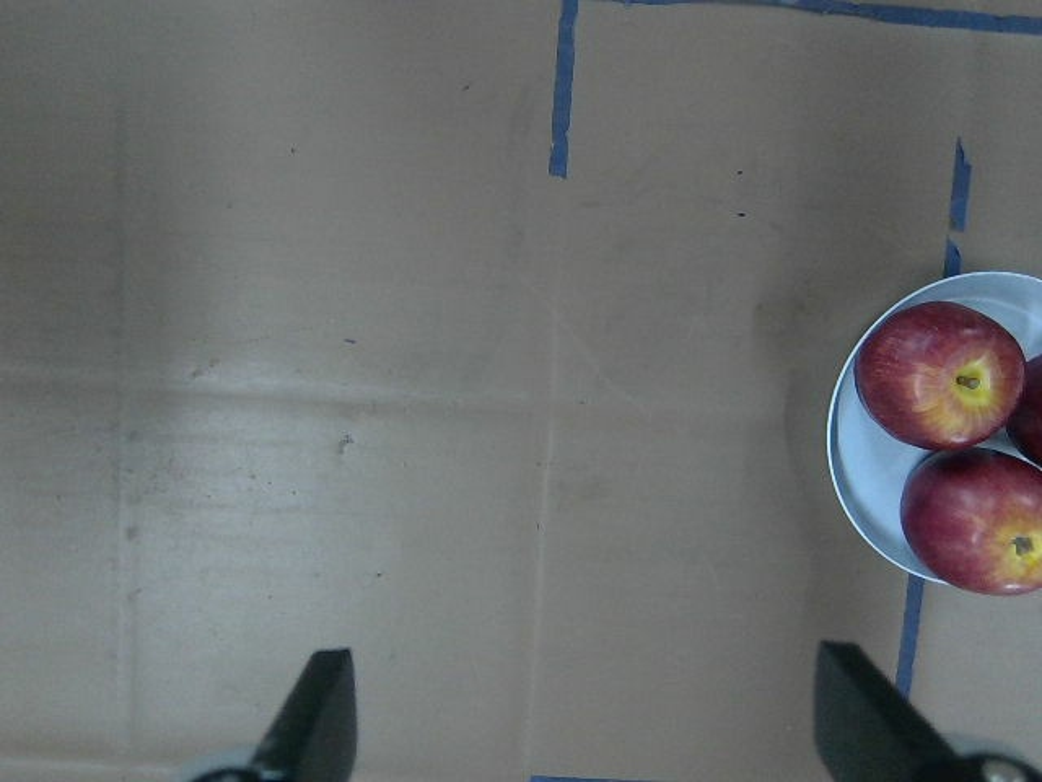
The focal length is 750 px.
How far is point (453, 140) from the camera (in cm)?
43.3
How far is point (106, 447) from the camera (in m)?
0.445
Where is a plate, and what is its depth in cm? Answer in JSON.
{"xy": [870, 463], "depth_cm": 45.2}
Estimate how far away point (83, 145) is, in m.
0.428
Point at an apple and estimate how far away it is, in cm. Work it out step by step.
Pixel: (938, 370)
Endpoints: (885, 320), (996, 430)
Span in pixels = √((996 − 885)² + (430 − 320)²) = 156 px
True span ≈ 7.8 cm
Depth = focal length × true span ÷ span in pixels = 750 × 7.8 ÷ 156 = 37.5 cm
